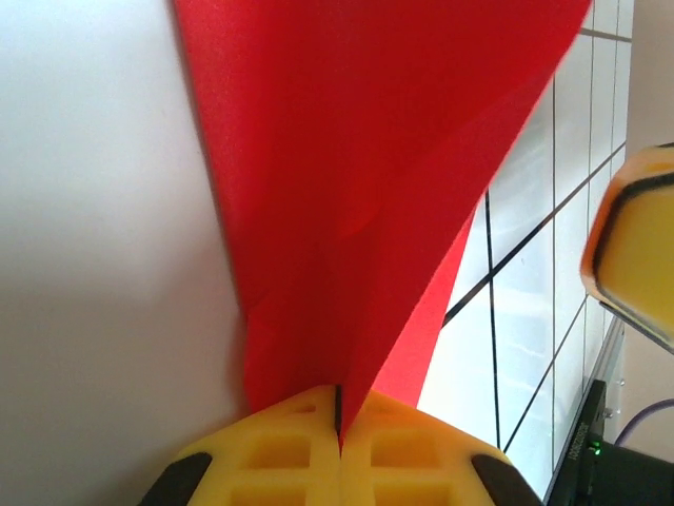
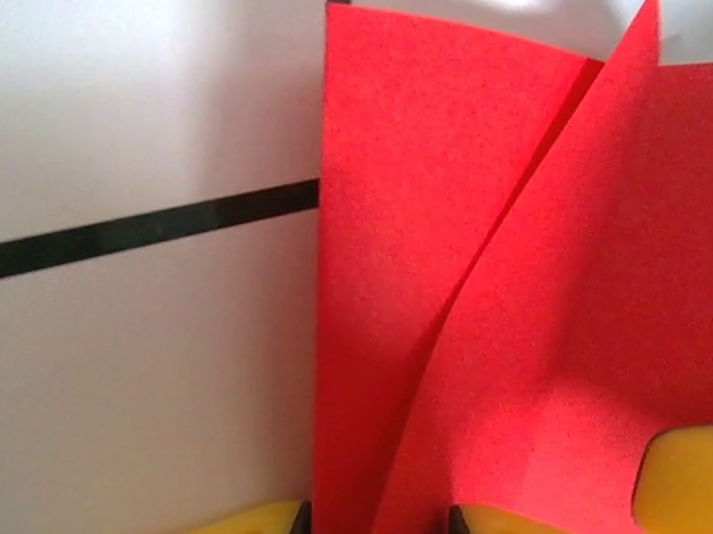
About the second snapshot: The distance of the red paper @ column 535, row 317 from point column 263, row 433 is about 1.9 inches.
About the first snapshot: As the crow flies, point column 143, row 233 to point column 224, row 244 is 0.6 inches.
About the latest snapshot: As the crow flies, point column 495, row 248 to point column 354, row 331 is 1.1 inches.
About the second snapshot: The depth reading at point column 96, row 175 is 2.9 inches.
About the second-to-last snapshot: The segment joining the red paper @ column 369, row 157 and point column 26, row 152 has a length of 2.2 inches.
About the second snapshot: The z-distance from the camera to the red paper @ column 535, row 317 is 4.1 inches.
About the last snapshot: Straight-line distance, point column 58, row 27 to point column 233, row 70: 0.8 inches.
